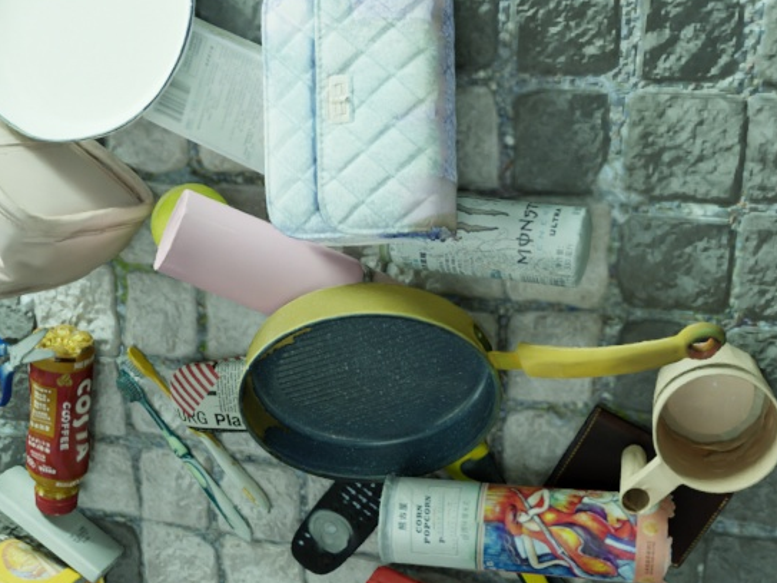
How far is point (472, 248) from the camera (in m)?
0.929
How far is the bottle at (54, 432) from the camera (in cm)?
118.0
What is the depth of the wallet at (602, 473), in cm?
101.4
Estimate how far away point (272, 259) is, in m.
0.953
